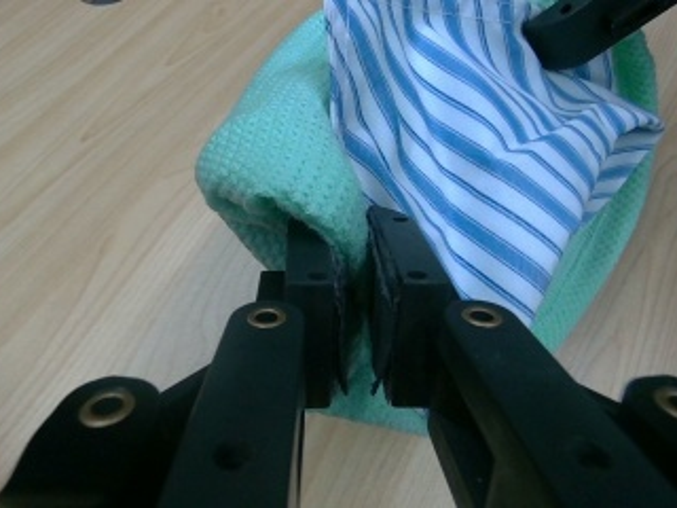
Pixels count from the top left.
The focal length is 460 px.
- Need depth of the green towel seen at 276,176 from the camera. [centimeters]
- ~9.3 cm
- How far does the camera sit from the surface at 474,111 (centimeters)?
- ~12.7 cm
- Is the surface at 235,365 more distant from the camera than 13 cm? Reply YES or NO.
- NO
